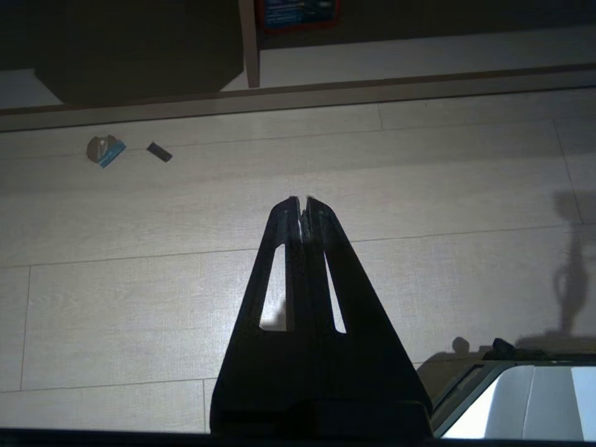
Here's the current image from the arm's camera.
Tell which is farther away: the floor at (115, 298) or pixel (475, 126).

Probably pixel (475, 126).

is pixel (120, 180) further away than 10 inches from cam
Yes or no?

yes

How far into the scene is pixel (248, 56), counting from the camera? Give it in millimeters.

About 593 millimeters from the camera.

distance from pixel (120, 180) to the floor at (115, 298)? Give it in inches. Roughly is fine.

About 8 inches.

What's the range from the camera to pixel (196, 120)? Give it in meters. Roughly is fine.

Pixel (196, 120) sits about 0.72 meters away.

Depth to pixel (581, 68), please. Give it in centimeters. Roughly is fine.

Roughly 71 centimeters.

